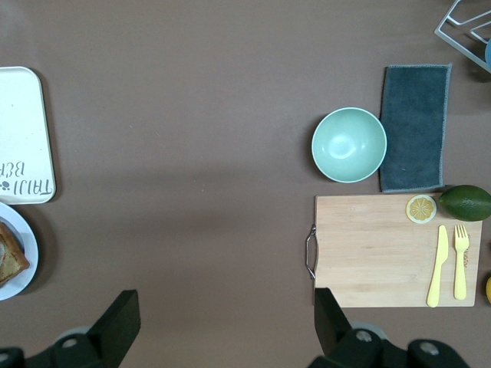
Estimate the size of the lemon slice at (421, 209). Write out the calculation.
Physical size: about 5.8 cm
Endpoints: (406, 209), (436, 209)
Size in pixels = 436 - 406 = 30 px
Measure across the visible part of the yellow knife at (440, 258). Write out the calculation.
Physical size: about 16.7 cm
Endpoints: (432, 307), (445, 229)
Size in pixels = sqrt((445 - 432)^2 + (307 - 229)^2) = 79 px
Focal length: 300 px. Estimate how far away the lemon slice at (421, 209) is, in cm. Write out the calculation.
Depth = focal length * physical size / size in pixels = 300 * 5.8 / 30 = 58.0 cm
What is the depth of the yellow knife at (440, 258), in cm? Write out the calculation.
Depth = focal length * physical size / size in pixels = 300 * 16.7 / 79 = 63.4 cm
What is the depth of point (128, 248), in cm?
61.7
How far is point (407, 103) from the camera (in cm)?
55.7
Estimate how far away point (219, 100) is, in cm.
56.7
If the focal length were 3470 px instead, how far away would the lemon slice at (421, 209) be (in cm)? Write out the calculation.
Depth = focal length * physical size / size in pixels = 3470 * 5.8 / 30 = 670.9 cm
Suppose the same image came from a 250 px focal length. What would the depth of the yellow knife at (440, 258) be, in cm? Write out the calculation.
Depth = focal length * physical size / size in pixels = 250 * 16.7 / 79 = 52.8 cm
